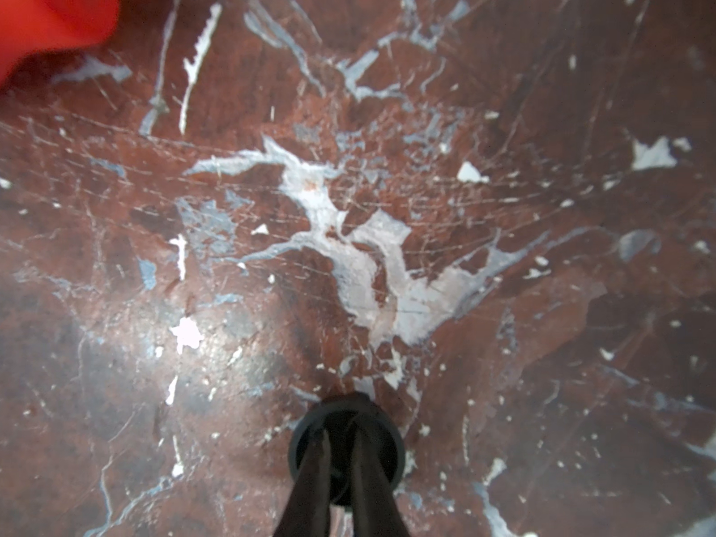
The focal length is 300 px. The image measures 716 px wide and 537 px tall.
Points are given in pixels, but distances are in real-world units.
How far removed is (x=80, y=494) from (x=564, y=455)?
6.52 inches

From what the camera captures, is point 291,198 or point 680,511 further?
point 680,511

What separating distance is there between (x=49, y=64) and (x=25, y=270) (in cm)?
5.6

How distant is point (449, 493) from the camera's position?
0.342ft

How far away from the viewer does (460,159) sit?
0.087 meters

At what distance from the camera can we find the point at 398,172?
8.7cm

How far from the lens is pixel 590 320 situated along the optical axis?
0.096 m

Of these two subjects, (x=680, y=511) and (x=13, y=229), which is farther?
(x=680, y=511)

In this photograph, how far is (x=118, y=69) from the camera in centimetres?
7.8

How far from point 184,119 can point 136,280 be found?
47 millimetres

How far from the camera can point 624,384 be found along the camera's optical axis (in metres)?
0.100

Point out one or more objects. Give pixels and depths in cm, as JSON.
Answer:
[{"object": "black plug", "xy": [396, 448], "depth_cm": 9.5}]

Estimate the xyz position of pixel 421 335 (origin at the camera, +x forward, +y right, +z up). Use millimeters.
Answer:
(95, 19, -20)

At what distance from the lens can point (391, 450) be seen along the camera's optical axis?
0.096m

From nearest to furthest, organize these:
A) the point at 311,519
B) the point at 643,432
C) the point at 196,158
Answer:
the point at 311,519 → the point at 196,158 → the point at 643,432

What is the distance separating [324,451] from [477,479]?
0.186 ft

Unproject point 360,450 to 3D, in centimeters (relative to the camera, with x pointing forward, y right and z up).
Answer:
(8.3, 0.0, -4.7)

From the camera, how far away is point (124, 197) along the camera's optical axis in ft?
0.274
